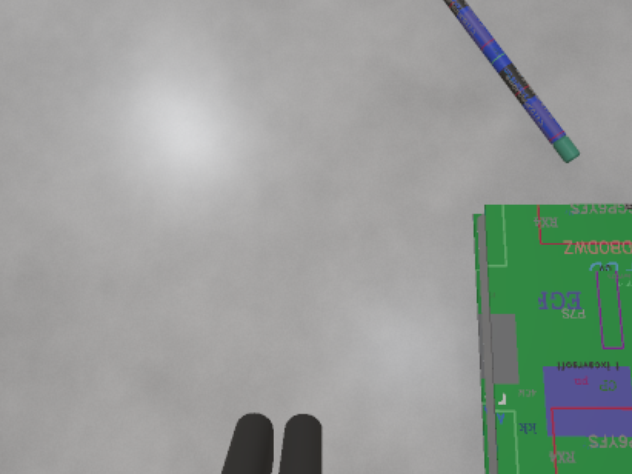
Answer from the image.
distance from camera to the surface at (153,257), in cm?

That's 21.8 centimetres.

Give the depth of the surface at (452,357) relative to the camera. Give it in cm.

That's 20.5 centimetres.

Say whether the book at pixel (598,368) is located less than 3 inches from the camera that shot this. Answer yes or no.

No

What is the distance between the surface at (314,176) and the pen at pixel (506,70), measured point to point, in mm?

98 millimetres or so.

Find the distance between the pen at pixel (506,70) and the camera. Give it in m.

Looks like 0.219 metres.

